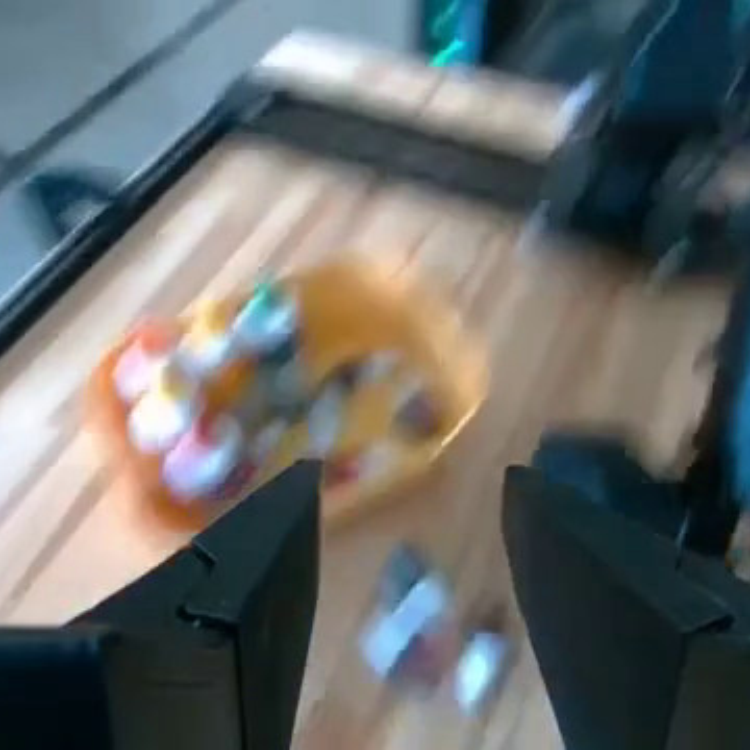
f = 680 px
<question>How much farther forward along the tool axis is the yellow tray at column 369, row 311 than the fingertips in inches? Format: JSON</question>
<answer>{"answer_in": 13.6}</answer>
<question>Side offset from my fingertips to the yellow tray in inches? Format: JSON Positive means left.</question>
<answer>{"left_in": 0.3}</answer>
